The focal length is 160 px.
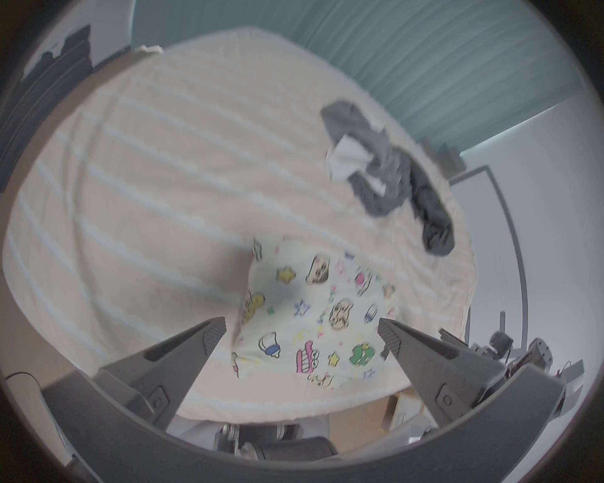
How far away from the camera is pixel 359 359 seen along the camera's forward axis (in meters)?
0.22

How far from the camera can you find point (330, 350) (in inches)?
8.23

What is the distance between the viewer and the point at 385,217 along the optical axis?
417 mm

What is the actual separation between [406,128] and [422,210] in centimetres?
122.8

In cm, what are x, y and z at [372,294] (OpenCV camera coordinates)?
(12.6, 9.4, 26.8)

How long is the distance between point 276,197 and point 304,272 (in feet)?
0.47

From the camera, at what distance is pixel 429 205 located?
0.49 m

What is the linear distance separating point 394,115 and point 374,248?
1448 mm

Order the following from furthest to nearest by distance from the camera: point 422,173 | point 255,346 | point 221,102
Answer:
point 422,173
point 221,102
point 255,346

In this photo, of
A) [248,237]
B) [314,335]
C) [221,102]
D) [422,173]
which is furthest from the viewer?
[422,173]

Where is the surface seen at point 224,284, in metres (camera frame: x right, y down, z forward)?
(-0.104, 0.057, 0.202)

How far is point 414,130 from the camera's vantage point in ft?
3.75

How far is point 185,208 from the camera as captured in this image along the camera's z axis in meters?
0.20

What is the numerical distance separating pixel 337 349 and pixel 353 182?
1.163 feet

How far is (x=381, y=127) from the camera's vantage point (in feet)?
1.23

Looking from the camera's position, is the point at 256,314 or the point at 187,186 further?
the point at 187,186

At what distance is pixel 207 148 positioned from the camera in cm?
23.1

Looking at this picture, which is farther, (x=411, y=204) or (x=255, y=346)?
(x=411, y=204)

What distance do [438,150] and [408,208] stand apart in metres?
1.56

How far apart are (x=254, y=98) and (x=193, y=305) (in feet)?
1.47

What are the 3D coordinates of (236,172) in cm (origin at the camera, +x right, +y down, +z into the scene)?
(-10.8, -11.6, 24.8)

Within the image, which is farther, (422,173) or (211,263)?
(422,173)

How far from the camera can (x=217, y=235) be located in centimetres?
21.5
